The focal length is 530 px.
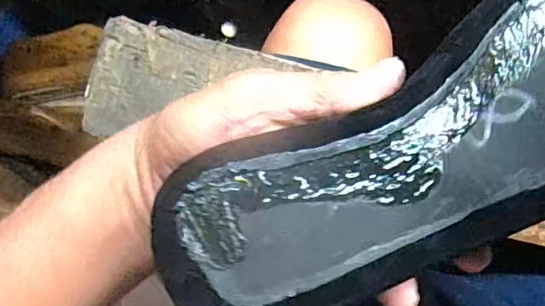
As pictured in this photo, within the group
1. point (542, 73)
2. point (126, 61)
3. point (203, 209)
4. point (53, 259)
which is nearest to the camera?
point (203, 209)

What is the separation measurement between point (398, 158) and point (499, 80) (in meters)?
0.06

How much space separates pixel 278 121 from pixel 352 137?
0.114 ft

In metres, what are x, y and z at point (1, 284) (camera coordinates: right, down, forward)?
(-0.121, 0.059, 0.261)

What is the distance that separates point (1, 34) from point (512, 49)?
75.4 centimetres

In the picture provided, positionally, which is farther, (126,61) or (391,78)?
(126,61)

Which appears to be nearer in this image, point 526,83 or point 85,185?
point 526,83

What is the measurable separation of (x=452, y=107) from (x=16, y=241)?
0.674 feet

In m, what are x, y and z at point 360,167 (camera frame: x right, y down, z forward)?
(0.036, 0.006, 0.213)

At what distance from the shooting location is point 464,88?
0.22m

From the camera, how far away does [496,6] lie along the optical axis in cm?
22.9

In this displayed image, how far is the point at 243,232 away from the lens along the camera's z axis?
0.21 metres

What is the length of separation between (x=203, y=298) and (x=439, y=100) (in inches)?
4.86

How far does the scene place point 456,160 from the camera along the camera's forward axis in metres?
0.22

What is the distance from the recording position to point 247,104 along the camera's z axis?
23.0 centimetres

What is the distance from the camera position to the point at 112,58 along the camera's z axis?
0.40 metres

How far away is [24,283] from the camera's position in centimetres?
26.1

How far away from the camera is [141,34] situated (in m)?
0.40

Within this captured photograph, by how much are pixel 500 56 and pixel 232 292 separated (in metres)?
0.15

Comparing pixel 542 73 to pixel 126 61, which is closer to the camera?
pixel 542 73

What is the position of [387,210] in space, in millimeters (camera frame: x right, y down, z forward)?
(46, 23, 211)

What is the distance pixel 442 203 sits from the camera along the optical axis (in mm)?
214

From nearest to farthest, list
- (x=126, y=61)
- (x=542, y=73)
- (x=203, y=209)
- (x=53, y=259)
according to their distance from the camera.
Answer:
(x=203, y=209)
(x=542, y=73)
(x=53, y=259)
(x=126, y=61)
